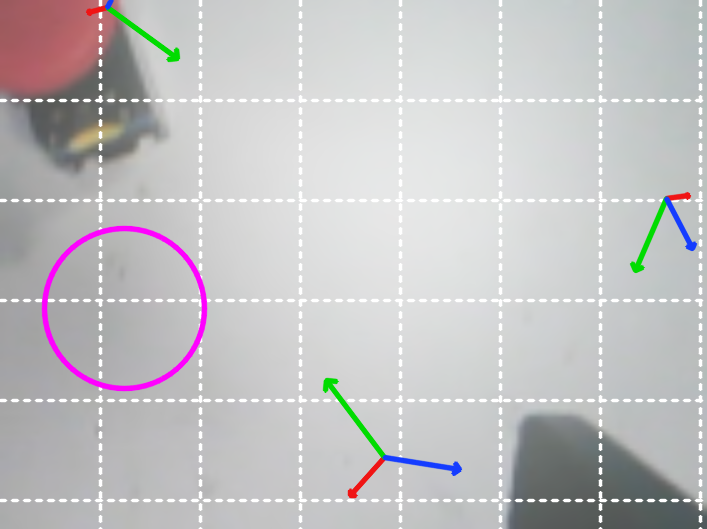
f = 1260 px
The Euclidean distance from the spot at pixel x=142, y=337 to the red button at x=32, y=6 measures 9.8cm.
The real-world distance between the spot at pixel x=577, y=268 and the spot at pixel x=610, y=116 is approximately 3.9cm.
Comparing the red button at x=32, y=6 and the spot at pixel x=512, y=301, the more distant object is the spot at pixel x=512, y=301.
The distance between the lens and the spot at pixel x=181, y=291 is 32.5cm.
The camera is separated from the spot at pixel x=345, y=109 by 32.9cm.
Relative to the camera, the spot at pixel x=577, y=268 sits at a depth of 32.2cm.
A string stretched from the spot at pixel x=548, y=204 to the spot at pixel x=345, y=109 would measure 5.6cm.
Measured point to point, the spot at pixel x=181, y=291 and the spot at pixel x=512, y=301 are 8.3cm apart.
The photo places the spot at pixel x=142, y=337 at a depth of 32.4cm.
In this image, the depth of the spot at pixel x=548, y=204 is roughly 32.4cm.
